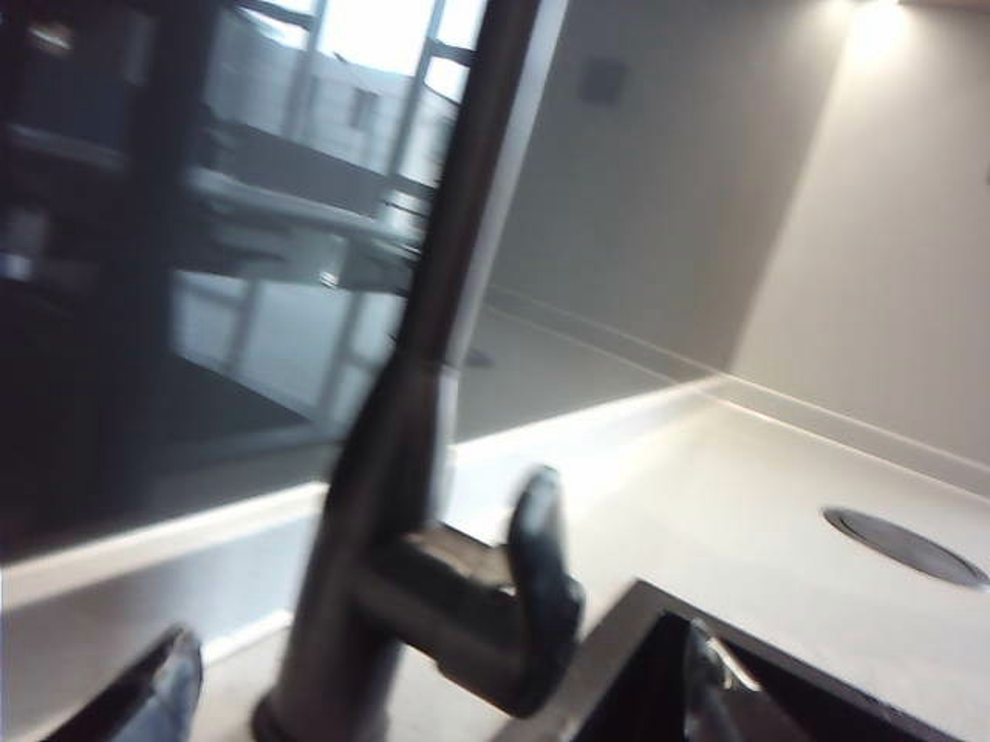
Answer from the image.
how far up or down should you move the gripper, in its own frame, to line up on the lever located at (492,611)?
down: 79 millimeters
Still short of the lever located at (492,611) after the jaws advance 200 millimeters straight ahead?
no
